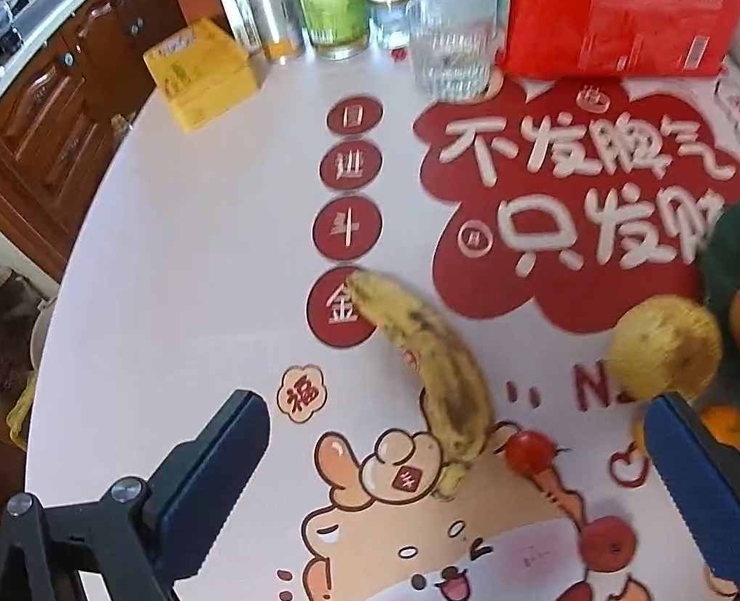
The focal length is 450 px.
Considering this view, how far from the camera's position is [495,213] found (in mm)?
327

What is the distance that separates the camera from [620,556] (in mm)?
184

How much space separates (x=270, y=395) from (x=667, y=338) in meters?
0.247

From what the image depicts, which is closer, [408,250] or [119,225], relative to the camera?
[408,250]

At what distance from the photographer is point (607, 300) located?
278 mm

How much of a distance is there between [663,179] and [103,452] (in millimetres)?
515

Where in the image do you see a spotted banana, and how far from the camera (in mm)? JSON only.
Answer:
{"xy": [429, 351], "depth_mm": 253}

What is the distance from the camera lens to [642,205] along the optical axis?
1.006 feet

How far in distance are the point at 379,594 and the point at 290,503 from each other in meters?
0.078

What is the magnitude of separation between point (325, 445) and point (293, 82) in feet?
1.244

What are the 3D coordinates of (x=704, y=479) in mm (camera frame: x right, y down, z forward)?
(65, 39, 67)

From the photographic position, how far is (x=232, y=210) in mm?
375

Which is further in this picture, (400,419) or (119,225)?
(119,225)

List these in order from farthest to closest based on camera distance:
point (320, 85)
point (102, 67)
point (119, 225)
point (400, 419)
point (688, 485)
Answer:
point (102, 67) > point (320, 85) > point (119, 225) > point (400, 419) > point (688, 485)

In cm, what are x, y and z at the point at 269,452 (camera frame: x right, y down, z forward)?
(-6.7, 9.8, 27.5)

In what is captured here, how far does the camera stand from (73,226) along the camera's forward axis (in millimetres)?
1110

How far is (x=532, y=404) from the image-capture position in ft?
0.848

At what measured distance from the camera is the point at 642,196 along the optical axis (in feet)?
1.021
